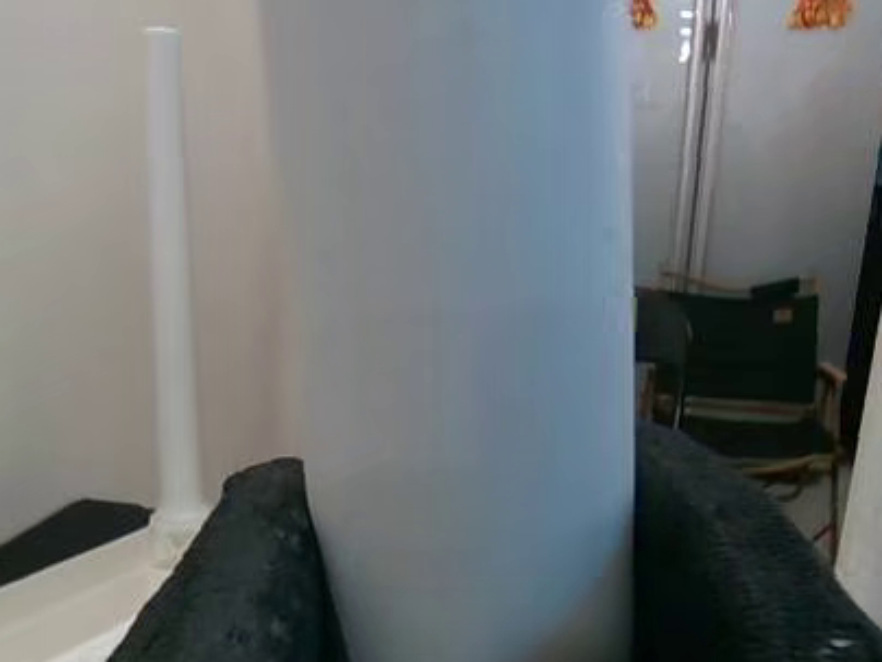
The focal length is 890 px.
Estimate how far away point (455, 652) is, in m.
0.07
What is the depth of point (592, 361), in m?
0.07
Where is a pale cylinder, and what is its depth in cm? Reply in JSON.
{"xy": [444, 18], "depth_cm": 6.5}
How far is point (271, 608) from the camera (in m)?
0.07
